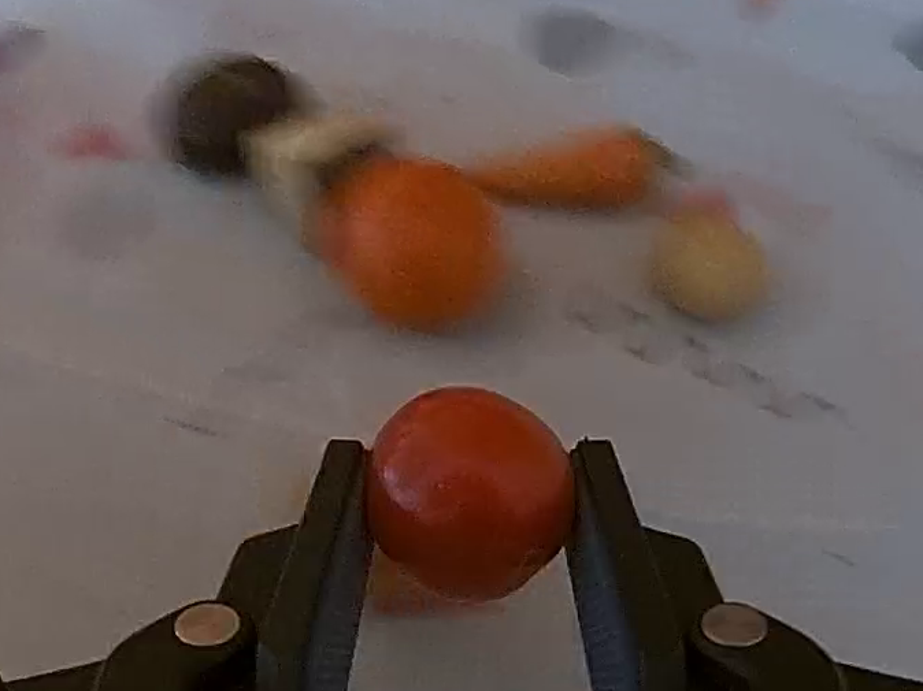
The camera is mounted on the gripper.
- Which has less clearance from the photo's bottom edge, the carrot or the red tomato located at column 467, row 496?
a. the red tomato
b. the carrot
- a
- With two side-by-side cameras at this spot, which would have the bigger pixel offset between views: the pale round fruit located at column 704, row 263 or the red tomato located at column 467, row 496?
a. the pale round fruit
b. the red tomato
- b
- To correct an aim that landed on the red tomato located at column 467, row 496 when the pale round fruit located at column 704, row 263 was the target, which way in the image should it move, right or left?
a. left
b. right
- b
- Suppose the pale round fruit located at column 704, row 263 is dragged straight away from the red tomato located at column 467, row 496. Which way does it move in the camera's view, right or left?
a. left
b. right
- b
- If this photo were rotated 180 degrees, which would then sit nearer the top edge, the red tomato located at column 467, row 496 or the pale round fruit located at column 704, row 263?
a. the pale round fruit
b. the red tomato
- b
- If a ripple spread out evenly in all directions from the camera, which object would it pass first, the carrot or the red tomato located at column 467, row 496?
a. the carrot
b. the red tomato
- b
